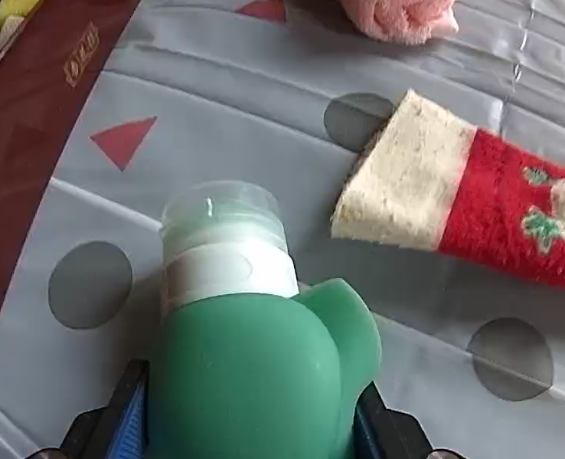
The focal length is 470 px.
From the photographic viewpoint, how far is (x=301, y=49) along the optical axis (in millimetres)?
193

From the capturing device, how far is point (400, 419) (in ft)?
0.30

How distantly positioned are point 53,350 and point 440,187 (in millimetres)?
131

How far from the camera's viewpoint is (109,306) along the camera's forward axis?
140 millimetres

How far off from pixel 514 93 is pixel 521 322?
99 mm

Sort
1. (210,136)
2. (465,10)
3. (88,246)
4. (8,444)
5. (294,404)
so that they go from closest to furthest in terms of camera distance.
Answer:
(294,404) < (8,444) < (88,246) < (210,136) < (465,10)

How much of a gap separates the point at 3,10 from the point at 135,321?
18.0 cm

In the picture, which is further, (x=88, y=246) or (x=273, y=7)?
(x=273, y=7)

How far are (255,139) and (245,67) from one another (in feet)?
0.13

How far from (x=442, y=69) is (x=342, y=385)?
0.14 metres

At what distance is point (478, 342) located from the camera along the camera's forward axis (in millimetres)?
128

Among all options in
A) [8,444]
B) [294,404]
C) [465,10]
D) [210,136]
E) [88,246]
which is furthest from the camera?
[465,10]

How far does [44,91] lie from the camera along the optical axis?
0.16 meters

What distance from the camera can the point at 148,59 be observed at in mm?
199

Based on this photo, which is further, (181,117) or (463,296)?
(181,117)

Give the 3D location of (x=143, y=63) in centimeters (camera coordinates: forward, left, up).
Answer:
(19.8, 6.2, 7.6)

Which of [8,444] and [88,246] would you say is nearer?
[8,444]

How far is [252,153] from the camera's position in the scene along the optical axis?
6.56 inches

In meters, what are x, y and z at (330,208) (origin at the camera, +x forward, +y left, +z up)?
(0.154, -0.016, 0.007)

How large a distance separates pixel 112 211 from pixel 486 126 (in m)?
0.14

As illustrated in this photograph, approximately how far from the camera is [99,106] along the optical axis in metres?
0.19

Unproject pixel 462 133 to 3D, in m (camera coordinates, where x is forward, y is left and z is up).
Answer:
(0.156, -0.064, 0.034)

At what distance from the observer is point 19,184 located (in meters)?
0.15
